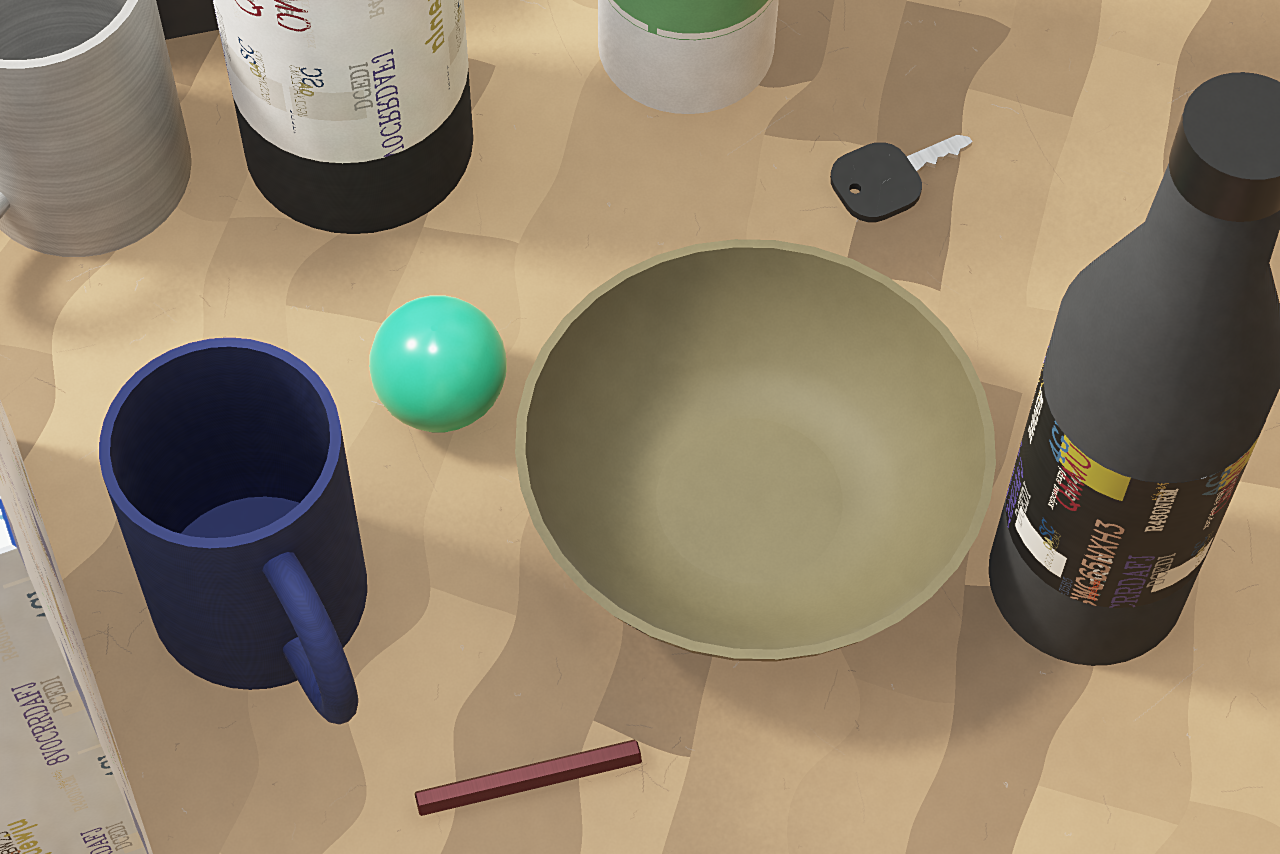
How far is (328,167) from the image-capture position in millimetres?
830

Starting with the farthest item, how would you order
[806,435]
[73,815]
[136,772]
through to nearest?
[806,435], [136,772], [73,815]

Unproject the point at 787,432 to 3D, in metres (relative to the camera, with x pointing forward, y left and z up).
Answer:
(0.824, -0.046, -0.002)

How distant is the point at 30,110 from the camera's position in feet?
2.58

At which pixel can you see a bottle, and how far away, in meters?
(1150, 395), 0.663 meters

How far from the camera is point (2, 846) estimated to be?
66.7 centimetres

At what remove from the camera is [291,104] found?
805 millimetres

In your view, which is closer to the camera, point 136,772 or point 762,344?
point 136,772

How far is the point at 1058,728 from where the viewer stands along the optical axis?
78.0 centimetres

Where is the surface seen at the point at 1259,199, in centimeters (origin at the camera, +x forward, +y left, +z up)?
(60.4, -14.1, 5.2)

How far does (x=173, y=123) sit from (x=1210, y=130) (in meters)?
0.37

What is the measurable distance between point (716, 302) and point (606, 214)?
2.53 inches

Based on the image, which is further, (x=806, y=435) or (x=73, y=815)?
(x=806, y=435)

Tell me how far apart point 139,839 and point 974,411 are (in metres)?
0.27

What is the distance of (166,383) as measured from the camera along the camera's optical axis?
73.9 cm

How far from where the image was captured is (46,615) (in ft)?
1.91

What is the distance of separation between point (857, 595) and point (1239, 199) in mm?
222

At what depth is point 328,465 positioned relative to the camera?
2.347 feet

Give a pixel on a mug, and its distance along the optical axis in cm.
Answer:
[230, 476], 79.6 cm
